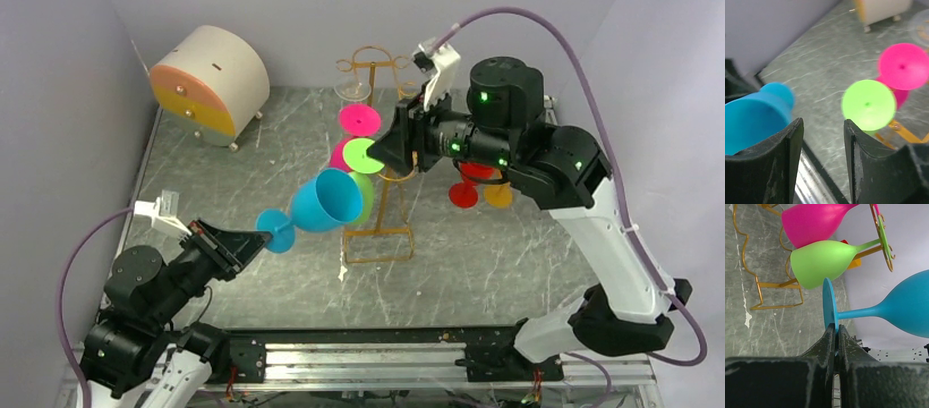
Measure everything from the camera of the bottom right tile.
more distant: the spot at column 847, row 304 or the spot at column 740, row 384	the spot at column 847, row 304
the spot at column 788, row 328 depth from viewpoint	50.9 centimeters
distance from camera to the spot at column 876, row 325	87.9 centimeters
